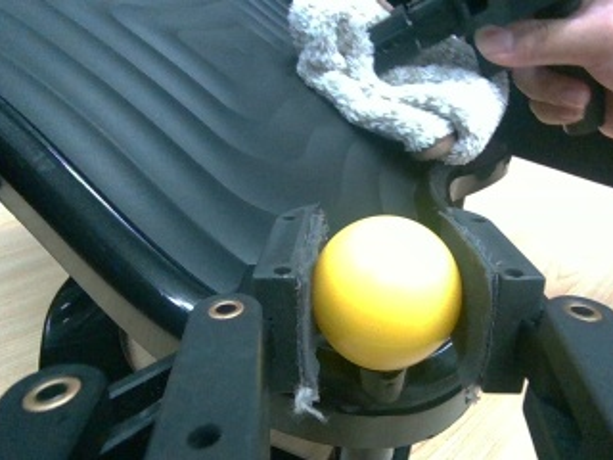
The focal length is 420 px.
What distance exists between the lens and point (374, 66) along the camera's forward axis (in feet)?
0.716

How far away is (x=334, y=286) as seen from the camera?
0.280 feet

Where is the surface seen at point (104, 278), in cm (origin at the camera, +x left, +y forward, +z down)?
(5.2, 11.2, 1.3)

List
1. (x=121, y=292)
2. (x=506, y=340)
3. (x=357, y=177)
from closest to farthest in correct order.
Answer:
1. (x=506, y=340)
2. (x=121, y=292)
3. (x=357, y=177)

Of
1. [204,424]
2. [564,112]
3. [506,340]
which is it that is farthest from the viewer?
[564,112]

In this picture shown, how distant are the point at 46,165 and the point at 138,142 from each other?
0.030 meters

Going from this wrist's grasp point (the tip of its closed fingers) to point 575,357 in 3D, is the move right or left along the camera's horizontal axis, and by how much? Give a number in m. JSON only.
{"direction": "right", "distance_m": 0.020}

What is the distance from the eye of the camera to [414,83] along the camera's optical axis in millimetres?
214

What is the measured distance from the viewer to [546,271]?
0.324 meters

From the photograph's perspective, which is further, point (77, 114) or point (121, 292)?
point (77, 114)

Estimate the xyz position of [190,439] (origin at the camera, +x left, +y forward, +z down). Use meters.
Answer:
(0.014, 0.050, 0.025)

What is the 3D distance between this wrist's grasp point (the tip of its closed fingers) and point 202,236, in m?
0.047

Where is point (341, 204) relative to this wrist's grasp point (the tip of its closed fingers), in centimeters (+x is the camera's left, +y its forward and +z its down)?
(0.5, 5.7, -1.8)

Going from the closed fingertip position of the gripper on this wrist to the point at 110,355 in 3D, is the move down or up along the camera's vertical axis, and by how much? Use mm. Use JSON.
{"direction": "down", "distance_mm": 61}

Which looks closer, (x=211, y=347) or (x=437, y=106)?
(x=211, y=347)

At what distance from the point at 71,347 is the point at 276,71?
0.601ft

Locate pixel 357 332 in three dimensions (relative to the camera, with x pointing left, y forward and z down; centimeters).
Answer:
(-1.0, 8.2, 2.0)

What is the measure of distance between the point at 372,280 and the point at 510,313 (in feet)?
0.086

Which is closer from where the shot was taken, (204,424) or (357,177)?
(204,424)

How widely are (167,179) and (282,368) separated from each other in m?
0.082

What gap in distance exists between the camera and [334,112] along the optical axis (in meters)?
0.214

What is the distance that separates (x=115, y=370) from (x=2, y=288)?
5.12 inches

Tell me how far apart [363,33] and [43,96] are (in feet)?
0.492

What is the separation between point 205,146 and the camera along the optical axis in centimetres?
15.6

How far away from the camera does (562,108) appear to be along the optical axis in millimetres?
217

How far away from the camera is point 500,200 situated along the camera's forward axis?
43.1 centimetres

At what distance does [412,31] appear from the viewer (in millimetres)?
206
